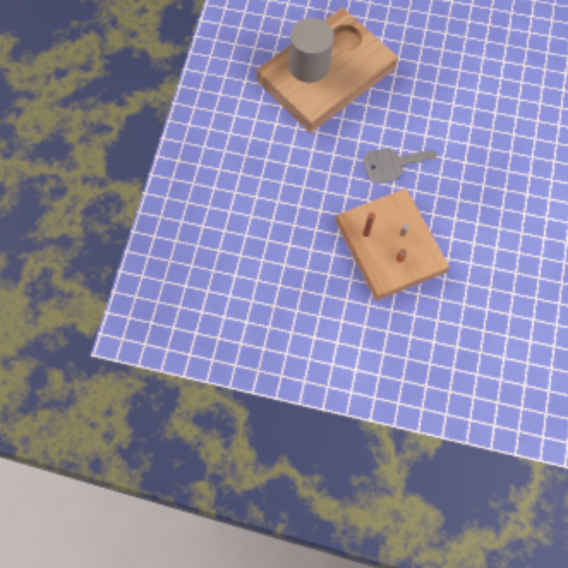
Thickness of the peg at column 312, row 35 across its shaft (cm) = 3.1
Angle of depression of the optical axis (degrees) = 68
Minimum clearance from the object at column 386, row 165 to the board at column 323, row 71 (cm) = 4.1
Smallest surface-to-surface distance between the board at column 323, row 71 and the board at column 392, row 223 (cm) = 7.3
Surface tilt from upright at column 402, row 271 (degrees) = 89
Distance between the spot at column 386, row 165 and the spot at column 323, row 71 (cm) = 8.4
